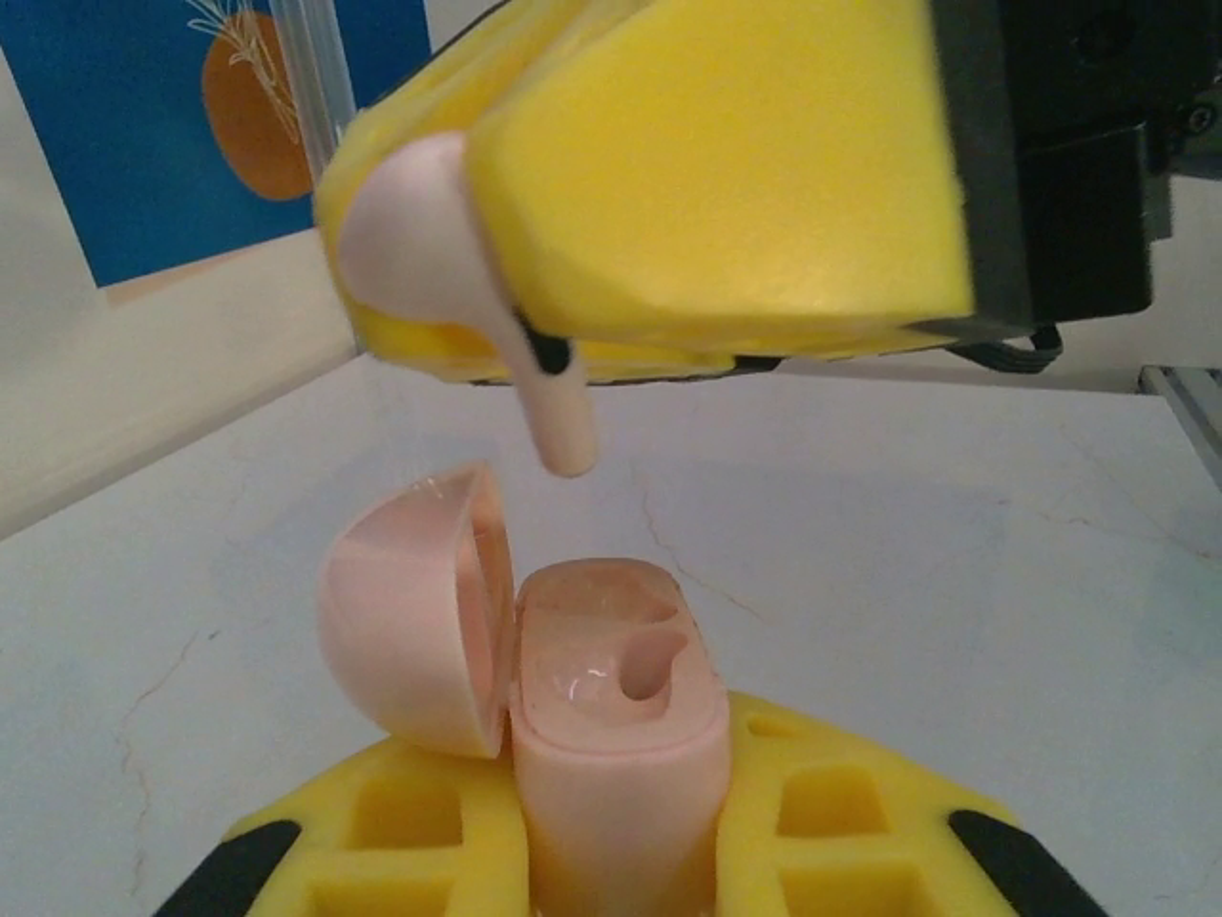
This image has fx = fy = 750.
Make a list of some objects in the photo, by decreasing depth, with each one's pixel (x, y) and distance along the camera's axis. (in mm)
clear plastic tube: [310, 37], 705 mm
blue poster: [167, 130], 602 mm

